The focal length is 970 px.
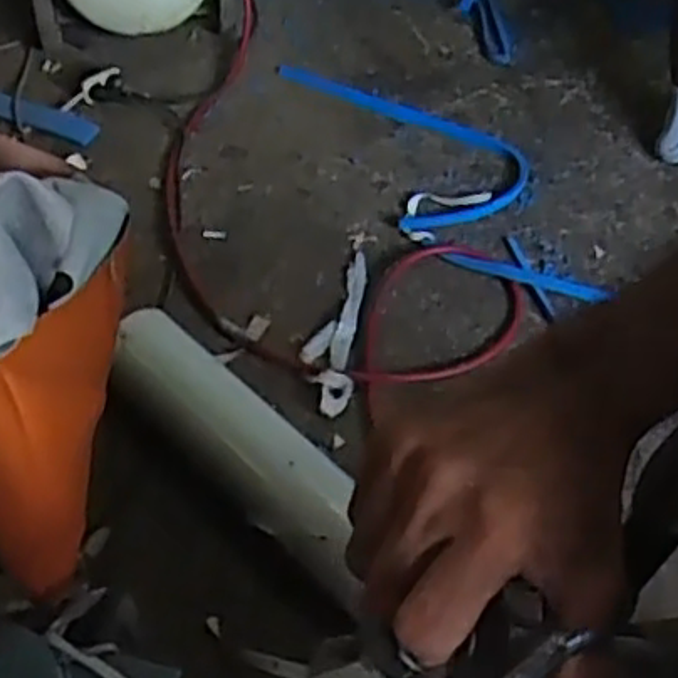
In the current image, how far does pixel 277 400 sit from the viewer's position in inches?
52.21

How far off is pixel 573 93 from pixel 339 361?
33.80 inches

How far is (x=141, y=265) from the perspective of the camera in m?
1.522

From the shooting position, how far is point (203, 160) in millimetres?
1684

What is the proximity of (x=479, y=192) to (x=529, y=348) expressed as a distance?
1.302 meters

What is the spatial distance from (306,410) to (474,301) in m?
0.327

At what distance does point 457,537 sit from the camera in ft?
1.046

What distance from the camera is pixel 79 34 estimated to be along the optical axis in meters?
1.824

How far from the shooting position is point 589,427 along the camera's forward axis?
1.184 ft

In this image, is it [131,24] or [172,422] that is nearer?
[172,422]

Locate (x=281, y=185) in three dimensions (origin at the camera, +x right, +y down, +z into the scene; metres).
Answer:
(-0.095, -0.256, 1.608)

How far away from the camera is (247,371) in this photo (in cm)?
137.5

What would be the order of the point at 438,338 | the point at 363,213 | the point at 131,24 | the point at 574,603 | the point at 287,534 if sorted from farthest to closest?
1. the point at 131,24
2. the point at 363,213
3. the point at 438,338
4. the point at 287,534
5. the point at 574,603

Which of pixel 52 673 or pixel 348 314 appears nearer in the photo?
pixel 52 673

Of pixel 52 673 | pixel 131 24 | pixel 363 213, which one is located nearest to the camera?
pixel 52 673

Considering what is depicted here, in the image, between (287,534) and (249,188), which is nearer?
(287,534)

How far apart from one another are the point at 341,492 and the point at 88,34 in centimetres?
112.0

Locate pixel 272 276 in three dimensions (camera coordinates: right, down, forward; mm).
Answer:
(-100, -98, 1506)

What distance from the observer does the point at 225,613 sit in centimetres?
112.2

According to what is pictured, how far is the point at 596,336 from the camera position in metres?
0.389

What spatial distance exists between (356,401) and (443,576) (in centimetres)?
101.5

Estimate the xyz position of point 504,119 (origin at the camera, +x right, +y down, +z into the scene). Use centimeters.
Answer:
(31.3, -41.5, 178.7)

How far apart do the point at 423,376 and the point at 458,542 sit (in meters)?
1.048
